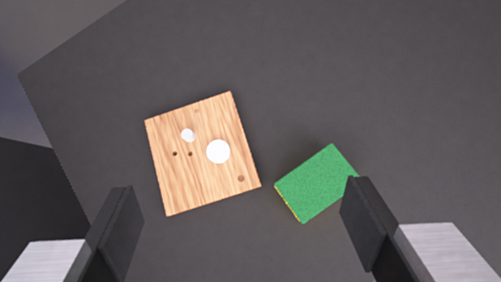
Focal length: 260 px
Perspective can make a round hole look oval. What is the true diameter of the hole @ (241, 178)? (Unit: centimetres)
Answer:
1.1
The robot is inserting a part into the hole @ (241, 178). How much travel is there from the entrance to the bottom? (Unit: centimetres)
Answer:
0.6
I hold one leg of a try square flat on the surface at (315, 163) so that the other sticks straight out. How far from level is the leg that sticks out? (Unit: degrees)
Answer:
90
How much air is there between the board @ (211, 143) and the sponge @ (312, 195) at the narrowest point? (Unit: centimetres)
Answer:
2.0
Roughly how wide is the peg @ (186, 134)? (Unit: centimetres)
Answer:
1.7
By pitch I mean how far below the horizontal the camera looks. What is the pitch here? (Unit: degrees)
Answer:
77
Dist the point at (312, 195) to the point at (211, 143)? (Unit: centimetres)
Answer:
16.7
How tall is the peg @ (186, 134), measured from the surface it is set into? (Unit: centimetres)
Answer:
1.7
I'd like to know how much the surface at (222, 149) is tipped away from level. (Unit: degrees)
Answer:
0
